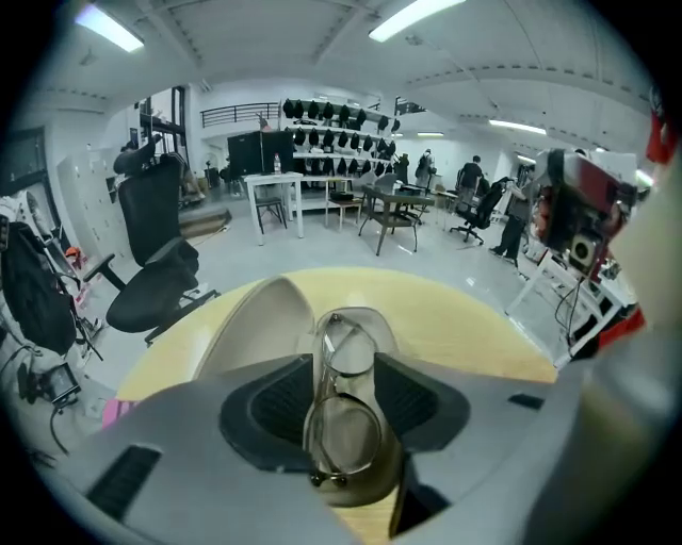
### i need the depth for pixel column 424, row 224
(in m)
Approximately 2.79 metres.

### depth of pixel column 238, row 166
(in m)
Approximately 1.43 metres.

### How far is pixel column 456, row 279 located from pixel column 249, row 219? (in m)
Approximately 3.25 metres.

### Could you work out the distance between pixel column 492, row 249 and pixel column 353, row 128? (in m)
Approximately 3.14 metres.

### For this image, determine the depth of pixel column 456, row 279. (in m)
Approximately 1.51 metres.

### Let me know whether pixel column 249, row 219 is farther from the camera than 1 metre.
Yes.

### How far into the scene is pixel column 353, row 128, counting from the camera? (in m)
Approximately 2.16 metres.

